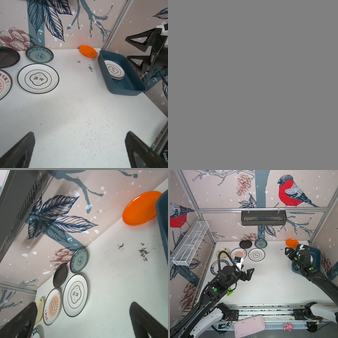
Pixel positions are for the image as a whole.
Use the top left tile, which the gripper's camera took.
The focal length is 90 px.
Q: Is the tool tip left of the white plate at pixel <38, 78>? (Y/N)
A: N
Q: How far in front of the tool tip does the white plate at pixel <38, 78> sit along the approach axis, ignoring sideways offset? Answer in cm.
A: 35.8
